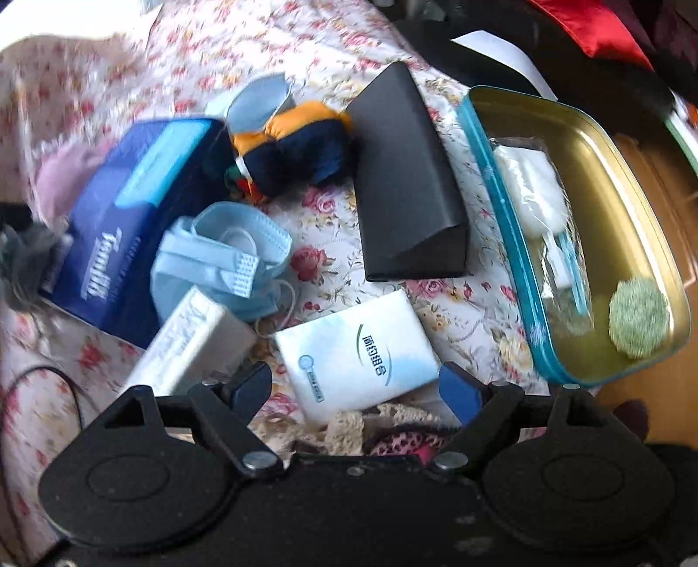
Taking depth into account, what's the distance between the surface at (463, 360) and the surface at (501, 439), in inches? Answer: Around 4.3 inches.
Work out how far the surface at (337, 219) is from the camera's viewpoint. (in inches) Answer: Around 8.3 inches.
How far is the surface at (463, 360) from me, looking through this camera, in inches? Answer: Around 7.0 inches.
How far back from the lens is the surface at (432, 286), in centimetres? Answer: Around 19.5 centimetres.
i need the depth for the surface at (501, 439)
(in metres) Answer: Around 0.072 metres.
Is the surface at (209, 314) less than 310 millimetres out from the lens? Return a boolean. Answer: True
